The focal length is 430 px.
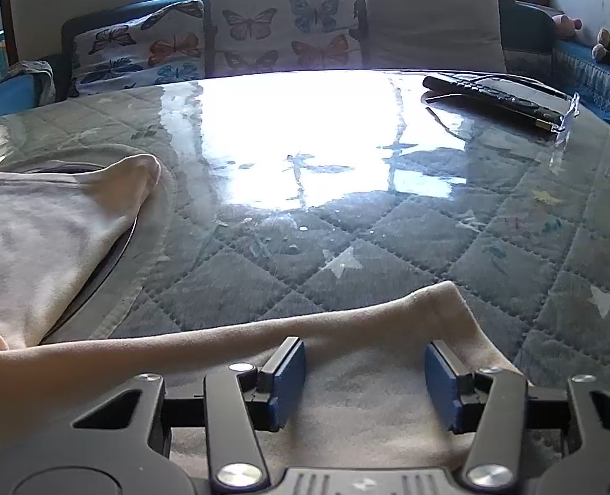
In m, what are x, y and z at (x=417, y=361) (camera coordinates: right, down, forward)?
(0.043, 0.045, 0.161)

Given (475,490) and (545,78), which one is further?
(545,78)

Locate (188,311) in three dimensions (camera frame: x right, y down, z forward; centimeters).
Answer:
(-5.9, 3.2, 20.9)

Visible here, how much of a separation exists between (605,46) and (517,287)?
72.23 inches

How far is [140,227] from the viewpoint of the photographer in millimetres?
270

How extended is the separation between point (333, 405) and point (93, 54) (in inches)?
73.92

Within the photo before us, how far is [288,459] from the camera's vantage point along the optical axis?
0.419 feet

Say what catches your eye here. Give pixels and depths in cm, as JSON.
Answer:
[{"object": "round table", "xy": [421, 218], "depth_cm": 26.6}, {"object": "sofa", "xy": [307, 17], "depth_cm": 154.6}, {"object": "cream garment", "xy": [8, 247], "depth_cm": 25.9}]

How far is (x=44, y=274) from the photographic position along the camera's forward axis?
233 millimetres

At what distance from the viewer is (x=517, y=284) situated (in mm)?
214

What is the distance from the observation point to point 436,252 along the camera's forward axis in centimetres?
23.8

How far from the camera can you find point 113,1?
1.63 meters

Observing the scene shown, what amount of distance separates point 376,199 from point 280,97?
0.23 metres

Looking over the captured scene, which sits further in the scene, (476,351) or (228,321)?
(228,321)

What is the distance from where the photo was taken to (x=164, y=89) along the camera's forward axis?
1.692 ft

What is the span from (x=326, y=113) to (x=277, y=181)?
142 millimetres

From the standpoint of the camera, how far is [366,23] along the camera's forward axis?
1.60 meters

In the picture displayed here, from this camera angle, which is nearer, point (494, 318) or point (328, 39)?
point (494, 318)
